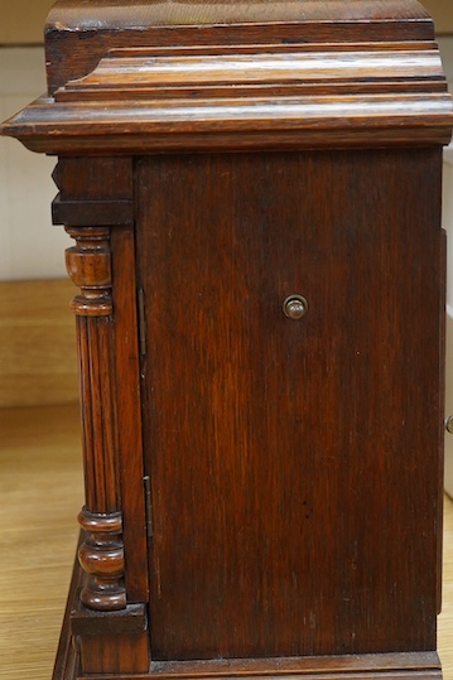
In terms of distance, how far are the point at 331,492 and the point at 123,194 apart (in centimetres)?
24

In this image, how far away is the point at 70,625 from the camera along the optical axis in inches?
33.0

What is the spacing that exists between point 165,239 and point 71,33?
14cm

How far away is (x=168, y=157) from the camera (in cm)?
74

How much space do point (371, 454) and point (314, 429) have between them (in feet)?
0.14

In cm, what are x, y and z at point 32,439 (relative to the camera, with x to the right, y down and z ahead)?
(-23, 12, 141)

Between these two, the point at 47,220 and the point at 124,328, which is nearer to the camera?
the point at 124,328

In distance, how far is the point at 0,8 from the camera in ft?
4.73

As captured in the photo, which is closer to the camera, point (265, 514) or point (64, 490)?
point (265, 514)

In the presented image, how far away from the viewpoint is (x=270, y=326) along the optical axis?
30.0 inches

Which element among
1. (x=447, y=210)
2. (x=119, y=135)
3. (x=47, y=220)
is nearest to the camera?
(x=119, y=135)

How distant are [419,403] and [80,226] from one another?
0.80ft

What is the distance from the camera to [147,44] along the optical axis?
743mm

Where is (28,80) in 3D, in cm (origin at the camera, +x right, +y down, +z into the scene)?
(-24, -32, 147)

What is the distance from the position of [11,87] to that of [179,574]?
85 cm

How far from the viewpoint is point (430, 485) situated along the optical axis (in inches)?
31.0

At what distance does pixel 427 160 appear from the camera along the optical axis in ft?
2.43

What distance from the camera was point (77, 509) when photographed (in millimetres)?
1214

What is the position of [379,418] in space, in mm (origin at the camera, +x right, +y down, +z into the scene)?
(99, 51, 777)

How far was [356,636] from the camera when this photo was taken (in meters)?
0.81

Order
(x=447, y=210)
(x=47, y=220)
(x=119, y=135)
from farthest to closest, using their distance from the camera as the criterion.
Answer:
1. (x=47, y=220)
2. (x=447, y=210)
3. (x=119, y=135)

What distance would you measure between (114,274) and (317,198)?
0.45ft

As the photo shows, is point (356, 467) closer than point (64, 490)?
Yes
